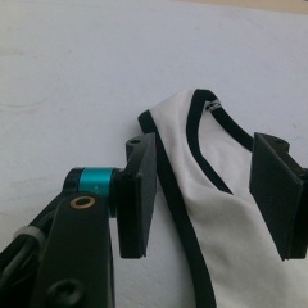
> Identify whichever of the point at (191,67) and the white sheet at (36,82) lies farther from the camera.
The point at (191,67).
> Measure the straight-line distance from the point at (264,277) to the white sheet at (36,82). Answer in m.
0.184 m.
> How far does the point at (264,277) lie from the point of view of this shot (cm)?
14.5 cm.
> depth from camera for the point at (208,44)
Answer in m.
0.272 m.
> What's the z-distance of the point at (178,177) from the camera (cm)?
16.1 cm.
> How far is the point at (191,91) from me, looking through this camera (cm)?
20.1 cm.
